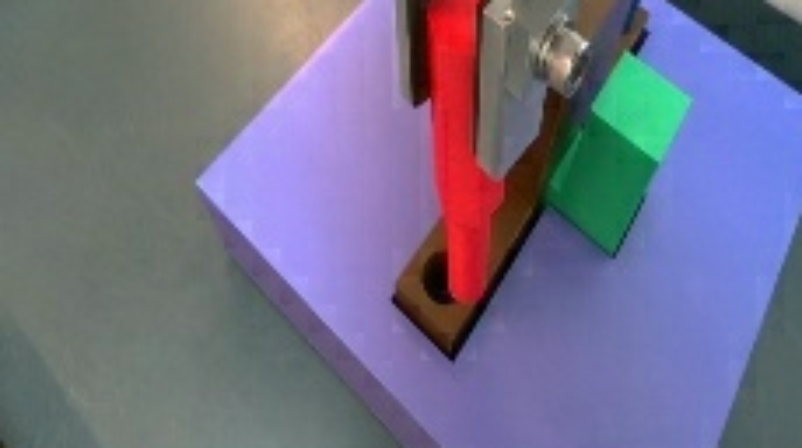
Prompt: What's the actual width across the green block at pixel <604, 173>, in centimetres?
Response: Around 2.9 cm

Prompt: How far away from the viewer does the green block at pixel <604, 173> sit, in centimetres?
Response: Around 22.1 cm

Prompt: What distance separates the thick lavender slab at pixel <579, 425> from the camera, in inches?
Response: Around 8.5 in

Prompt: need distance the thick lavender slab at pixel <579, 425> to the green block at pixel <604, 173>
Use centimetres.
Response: Around 7.6 cm

